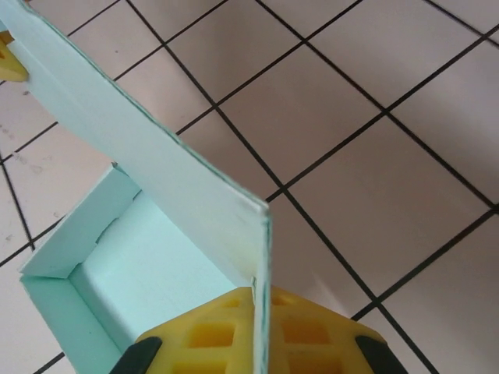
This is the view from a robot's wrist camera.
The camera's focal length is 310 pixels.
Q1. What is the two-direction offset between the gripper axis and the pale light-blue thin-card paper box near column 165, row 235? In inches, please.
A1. left by 2.7 inches, down by 2.6 inches

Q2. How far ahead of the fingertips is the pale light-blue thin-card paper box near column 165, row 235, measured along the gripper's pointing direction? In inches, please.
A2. 5.2 inches

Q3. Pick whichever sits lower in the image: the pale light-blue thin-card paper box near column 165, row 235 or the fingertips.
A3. the fingertips

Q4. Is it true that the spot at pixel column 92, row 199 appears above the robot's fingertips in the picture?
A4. yes

